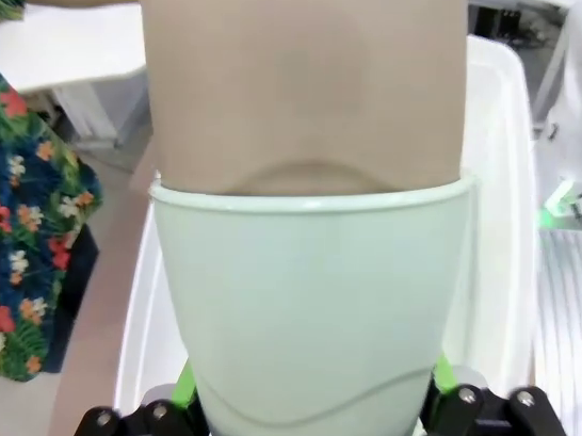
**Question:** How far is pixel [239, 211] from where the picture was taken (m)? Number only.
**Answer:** 0.064

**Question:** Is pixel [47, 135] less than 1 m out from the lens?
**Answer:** yes

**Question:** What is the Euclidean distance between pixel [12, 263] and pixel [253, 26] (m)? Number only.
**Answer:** 0.560

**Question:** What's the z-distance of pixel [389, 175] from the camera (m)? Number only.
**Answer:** 0.066

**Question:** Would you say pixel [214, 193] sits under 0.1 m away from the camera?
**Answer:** yes

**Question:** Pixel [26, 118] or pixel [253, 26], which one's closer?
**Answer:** pixel [253, 26]

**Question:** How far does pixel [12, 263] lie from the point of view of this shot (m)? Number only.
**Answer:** 0.447

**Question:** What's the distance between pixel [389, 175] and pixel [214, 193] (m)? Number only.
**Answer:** 0.032

